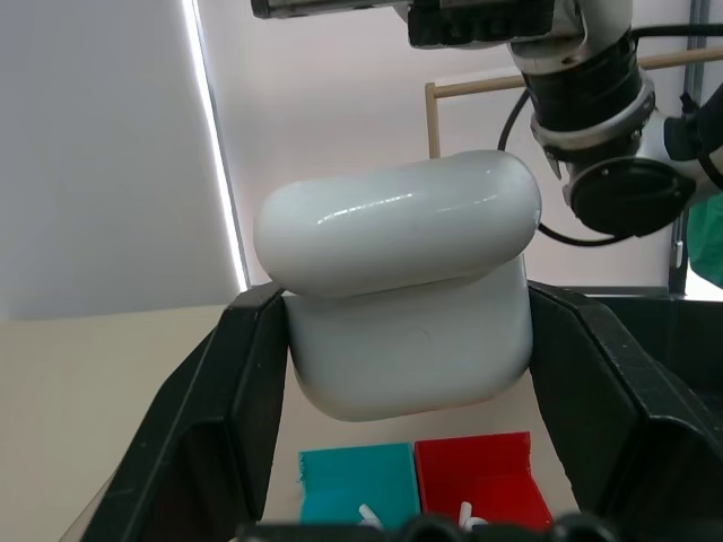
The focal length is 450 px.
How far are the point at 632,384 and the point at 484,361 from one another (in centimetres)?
3.0

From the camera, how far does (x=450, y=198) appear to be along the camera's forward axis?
76 millimetres

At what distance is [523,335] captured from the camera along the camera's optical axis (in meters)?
0.089

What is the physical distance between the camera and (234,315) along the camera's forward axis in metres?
0.084

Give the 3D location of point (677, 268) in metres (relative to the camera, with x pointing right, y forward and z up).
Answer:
(0.685, 0.956, 0.014)

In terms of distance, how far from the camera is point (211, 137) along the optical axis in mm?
967

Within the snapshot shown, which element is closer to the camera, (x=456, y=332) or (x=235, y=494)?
(x=235, y=494)

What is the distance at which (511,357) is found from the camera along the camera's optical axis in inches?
3.48

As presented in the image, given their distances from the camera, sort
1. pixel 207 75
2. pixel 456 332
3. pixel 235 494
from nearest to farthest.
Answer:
pixel 235 494 → pixel 456 332 → pixel 207 75

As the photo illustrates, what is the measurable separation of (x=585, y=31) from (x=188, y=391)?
0.242 meters

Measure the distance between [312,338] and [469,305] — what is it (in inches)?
1.24

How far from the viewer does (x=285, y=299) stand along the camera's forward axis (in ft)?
0.301

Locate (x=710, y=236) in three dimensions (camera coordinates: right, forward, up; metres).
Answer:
(0.673, 0.849, 0.074)

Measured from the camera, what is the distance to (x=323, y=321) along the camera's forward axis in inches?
3.43

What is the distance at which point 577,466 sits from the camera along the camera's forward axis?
7.3 cm

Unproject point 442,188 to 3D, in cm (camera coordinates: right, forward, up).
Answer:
(1.4, 7.7, 1.5)

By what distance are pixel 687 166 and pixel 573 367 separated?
10.30 inches

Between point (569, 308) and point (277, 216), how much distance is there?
0.055 m

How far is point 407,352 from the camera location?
0.288 ft

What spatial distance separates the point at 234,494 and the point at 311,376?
0.029m

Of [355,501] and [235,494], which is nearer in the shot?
[235,494]

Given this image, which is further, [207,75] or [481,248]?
[207,75]

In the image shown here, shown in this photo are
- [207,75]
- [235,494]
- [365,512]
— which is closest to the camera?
[235,494]
